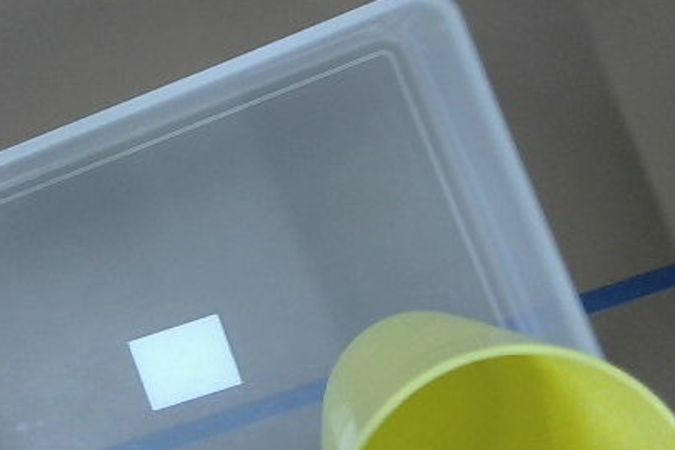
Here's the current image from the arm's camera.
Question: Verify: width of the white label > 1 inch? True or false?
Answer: True

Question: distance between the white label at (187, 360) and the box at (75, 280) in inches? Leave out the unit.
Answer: 2.6

